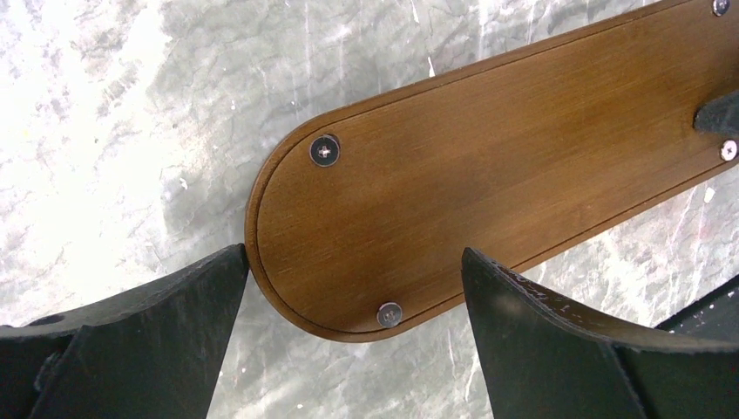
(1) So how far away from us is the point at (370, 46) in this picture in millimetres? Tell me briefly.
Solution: Maybe 172 mm.
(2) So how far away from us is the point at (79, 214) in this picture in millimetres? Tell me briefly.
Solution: Maybe 149 mm.
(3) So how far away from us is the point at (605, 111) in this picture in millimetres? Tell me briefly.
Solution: Maybe 183 mm.
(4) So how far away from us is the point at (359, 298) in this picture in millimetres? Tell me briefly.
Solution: Maybe 158 mm.
